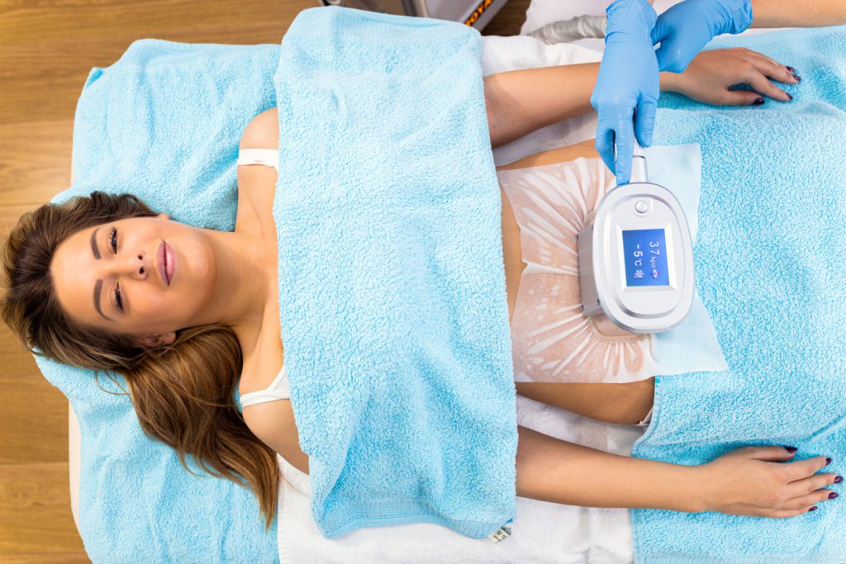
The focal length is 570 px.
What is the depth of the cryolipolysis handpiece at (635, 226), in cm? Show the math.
Edges: (635, 141), (648, 333)
Physical size: about 25.1 cm
Apparent size = sqrt((648 - 635)^2 + (333 - 141)^2) = 192 px
Depth = focal length * physical size / apparent size = 570 * 25.1 / 192 = 74.5 cm
